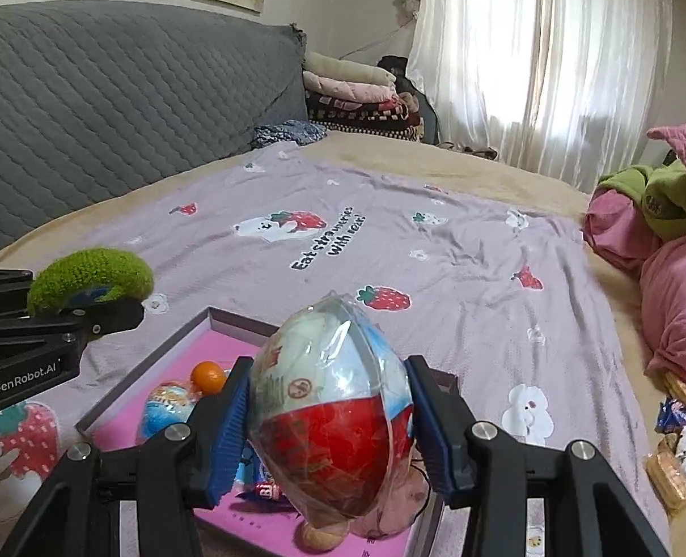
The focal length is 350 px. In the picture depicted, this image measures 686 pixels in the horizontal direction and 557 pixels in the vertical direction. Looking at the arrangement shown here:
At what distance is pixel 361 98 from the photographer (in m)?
1.725

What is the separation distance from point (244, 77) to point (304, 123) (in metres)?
0.429

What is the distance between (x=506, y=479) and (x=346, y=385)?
0.046m

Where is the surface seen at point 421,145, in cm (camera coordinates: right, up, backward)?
(38.7, 64.9, -158.7)

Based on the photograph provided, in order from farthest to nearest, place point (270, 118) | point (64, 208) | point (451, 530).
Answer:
point (270, 118)
point (64, 208)
point (451, 530)

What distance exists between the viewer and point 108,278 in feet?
0.446

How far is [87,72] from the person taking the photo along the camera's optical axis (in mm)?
583

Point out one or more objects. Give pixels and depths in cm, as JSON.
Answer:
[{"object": "box", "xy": [155, 360], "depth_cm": 32.8}, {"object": "orange ball", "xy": [208, 377], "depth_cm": 30.5}, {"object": "wrapped red-and-white toy egg", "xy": [336, 411], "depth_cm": 8.2}, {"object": "lilac strawberry-print sheet", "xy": [393, 253], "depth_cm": 60.9}, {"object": "blue egg", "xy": [166, 411], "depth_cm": 24.6}, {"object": "grey quilted headboard", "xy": [81, 117], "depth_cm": 61.1}]

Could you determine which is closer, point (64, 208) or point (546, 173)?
point (64, 208)

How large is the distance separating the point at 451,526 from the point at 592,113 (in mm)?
2964

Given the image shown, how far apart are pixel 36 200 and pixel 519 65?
288.0 cm

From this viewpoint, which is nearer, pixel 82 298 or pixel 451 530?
pixel 82 298

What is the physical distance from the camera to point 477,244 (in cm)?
66.0

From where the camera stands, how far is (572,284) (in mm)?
542

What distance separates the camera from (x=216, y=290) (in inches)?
18.76

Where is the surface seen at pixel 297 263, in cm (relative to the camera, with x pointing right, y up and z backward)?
(-7.2, 2.4, -55.8)

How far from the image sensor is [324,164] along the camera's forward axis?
102.8cm

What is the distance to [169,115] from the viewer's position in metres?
0.903
